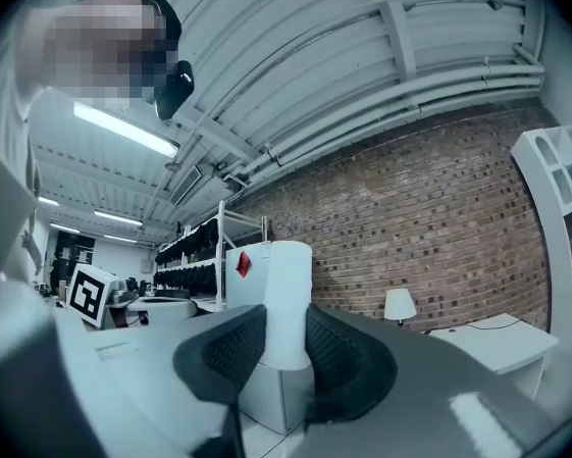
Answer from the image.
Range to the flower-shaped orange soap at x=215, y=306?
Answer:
can't see any flower-shaped orange soap
Point to a cylinder, then give the depth in inches.
Answer:
x=289, y=302, 3.2 inches
